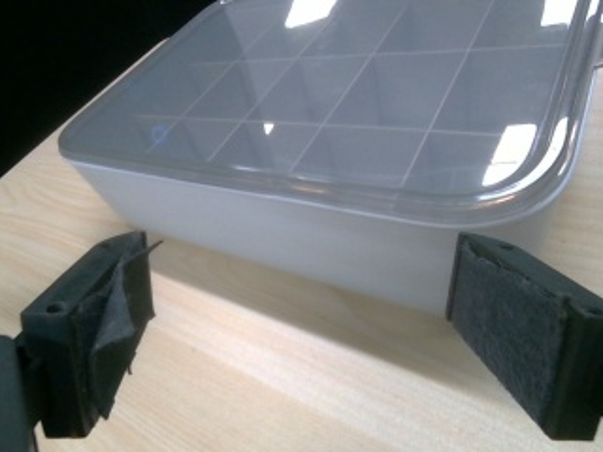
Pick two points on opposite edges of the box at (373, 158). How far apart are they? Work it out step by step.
Actual size ~ 27.8 cm
Edge pixels: (66, 158), (577, 158)
Size in the image = 577 - 66 = 511 px
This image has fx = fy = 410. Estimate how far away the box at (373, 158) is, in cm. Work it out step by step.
Depth = focal length * actual size / size in the image = 410 * 27.8 / 511 = 22.3 cm
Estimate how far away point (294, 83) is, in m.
0.29
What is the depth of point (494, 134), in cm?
19.0
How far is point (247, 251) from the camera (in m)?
0.25
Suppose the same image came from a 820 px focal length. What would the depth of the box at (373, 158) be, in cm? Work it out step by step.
Depth = focal length * actual size / size in the image = 820 * 27.8 / 511 = 44.6 cm
